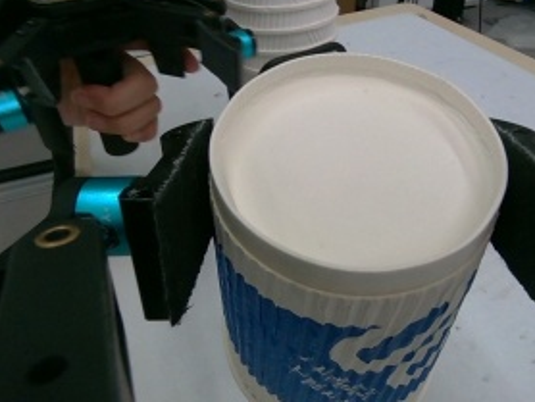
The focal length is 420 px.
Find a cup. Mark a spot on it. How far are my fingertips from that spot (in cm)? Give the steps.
Where the fingertips would meet: at (345, 202), depth ≈ 11.2 cm
Cup: at (358, 162), depth ≈ 9.0 cm
Forward = object depth − fingertip depth = 9.0 − 11.2 = -2.2 cm
Right of the fingertips ≈ 0.1 cm
Down from the fingertips ≈ -1.0 cm
Total distance = √(forward² + right² + down²) = √((-2.2)² + 0.1² + (-1.0)²) = 2.4 cm
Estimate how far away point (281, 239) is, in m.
0.079
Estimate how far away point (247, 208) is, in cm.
8.3
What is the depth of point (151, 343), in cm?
25.5
